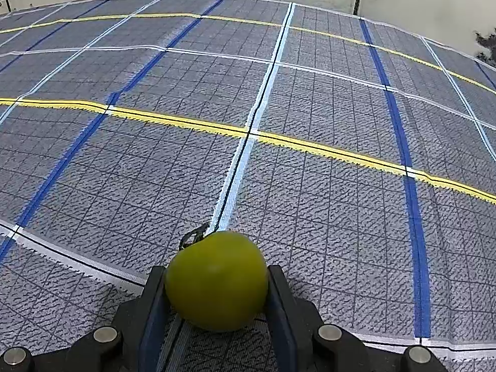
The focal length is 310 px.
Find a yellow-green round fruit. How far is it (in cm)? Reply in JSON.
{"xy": [217, 278], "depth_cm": 9.8}
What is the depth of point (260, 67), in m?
0.248
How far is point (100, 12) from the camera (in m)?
0.392
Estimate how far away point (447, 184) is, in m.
0.161
